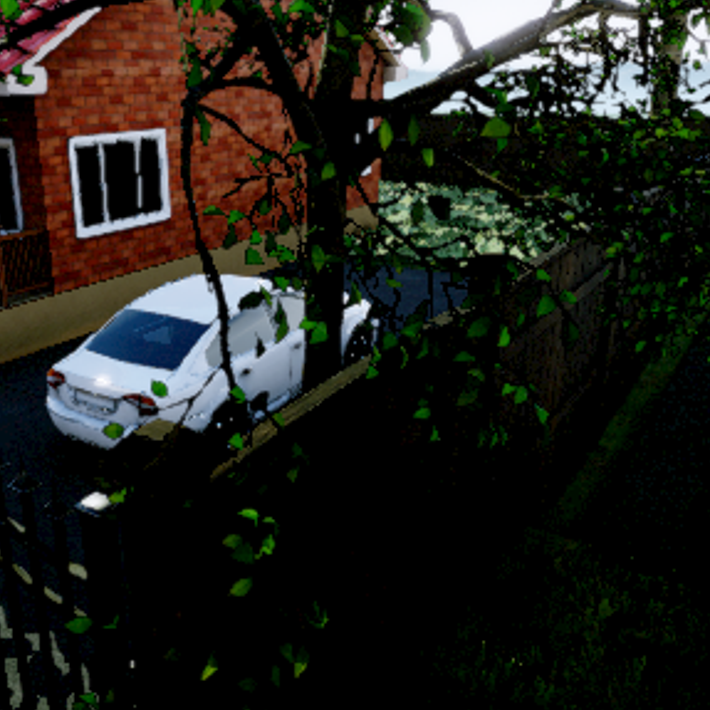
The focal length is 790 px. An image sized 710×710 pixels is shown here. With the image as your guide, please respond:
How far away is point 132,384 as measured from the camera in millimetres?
7003

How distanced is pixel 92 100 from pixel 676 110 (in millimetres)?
9692

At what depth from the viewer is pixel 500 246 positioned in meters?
17.0

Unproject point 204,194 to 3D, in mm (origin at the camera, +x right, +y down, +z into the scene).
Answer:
(-2669, -2761, 13325)

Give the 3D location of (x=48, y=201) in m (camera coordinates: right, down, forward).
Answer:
(-4.26, -2.11, 10.40)

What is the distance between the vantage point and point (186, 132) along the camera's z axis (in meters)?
2.23

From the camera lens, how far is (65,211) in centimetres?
1070

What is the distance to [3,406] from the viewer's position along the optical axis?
348 inches

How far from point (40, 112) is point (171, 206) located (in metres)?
2.96

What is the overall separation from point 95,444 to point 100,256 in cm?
498

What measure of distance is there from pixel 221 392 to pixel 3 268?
4.48 metres

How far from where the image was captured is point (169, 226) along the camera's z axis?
12.7 meters

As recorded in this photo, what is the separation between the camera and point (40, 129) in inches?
397

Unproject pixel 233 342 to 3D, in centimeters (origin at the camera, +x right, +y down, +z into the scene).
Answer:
(-141, -14, 871)

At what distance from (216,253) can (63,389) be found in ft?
22.7

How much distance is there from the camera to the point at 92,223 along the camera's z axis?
11225 millimetres

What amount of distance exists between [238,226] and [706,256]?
40.0ft

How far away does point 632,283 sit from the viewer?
350cm
